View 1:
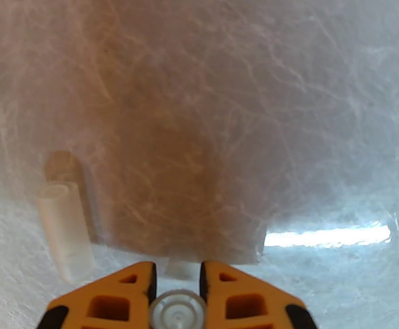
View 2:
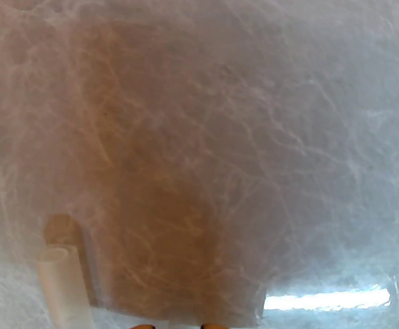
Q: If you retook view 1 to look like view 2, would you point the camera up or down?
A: up
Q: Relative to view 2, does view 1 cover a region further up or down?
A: down
